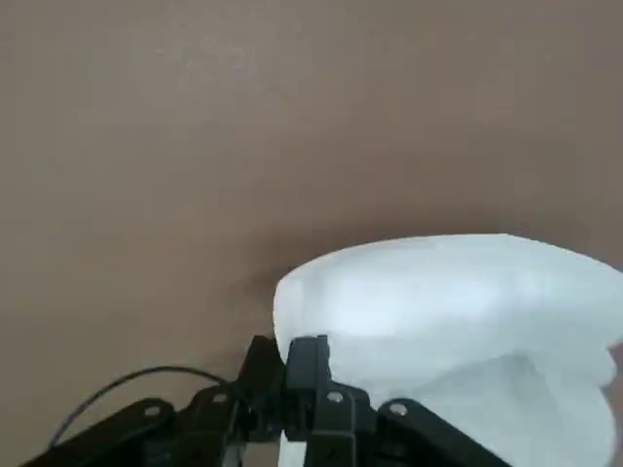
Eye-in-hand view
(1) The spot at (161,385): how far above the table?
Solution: The spot at (161,385) is 0mm above the table.
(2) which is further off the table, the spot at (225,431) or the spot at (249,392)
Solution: Of the spot at (225,431) and the spot at (249,392), the spot at (225,431) is higher.
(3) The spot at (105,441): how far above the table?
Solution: Measured up from the table, the spot at (105,441) is at 98mm.
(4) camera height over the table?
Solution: The camera is 169mm above the table.
